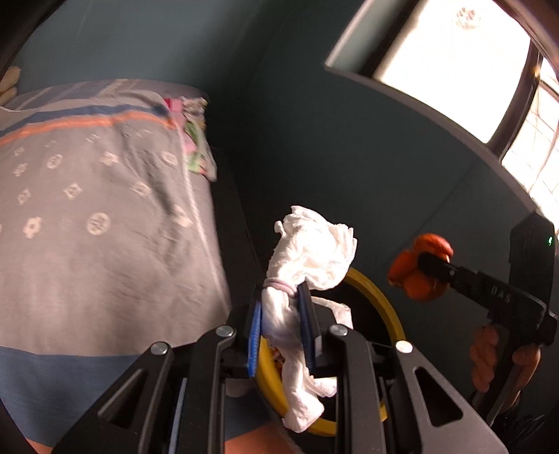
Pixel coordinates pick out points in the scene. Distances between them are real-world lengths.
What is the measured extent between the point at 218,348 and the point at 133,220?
33.7 cm

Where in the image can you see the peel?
(419, 279)

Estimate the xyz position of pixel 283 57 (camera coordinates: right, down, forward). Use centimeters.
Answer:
(2.3, -102.5, 90.7)

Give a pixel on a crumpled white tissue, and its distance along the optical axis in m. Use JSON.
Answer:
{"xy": [307, 255], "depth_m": 0.125}

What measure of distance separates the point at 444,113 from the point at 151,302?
0.862 m

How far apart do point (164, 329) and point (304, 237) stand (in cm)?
21.4

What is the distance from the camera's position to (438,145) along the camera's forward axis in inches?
13.01

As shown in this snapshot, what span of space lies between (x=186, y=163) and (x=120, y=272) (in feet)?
1.010

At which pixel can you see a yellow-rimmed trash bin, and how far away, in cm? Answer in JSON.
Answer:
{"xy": [384, 307], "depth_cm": 33.7}

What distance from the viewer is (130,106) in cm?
48.1

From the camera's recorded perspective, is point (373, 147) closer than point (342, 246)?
No

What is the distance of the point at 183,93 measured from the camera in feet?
3.163

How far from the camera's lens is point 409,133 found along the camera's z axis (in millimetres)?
389

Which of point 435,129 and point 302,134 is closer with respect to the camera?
point 435,129

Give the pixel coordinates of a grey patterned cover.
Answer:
(87, 216)

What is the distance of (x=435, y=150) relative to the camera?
13.35 inches

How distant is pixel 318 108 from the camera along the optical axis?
2.204 ft

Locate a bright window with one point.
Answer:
(454, 59)

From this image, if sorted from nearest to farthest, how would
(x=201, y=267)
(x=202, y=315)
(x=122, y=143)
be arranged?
(x=202, y=315), (x=201, y=267), (x=122, y=143)

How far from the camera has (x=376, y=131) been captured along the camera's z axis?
47.4 cm

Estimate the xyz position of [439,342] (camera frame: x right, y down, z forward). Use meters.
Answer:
(0.326, 0.213, 0.307)

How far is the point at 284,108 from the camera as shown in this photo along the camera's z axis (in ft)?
2.885
